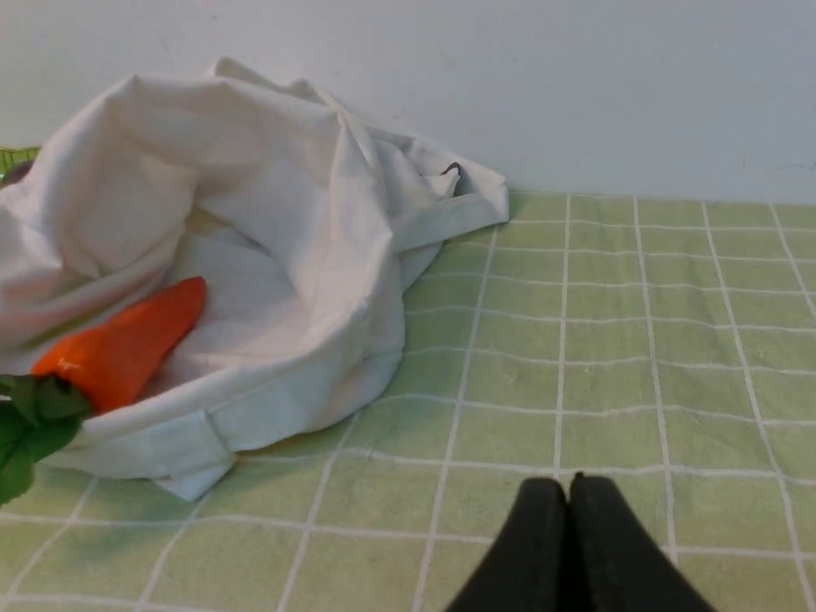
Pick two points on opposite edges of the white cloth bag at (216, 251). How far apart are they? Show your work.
Real size ≈ 18.5 cm
Opposite edges: (97, 95), (344, 418)
Size in the image = √((344 − 97)² + (418 − 95)²) = 407 px
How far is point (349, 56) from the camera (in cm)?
52.2
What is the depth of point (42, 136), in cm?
57.1
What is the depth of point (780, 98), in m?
0.52
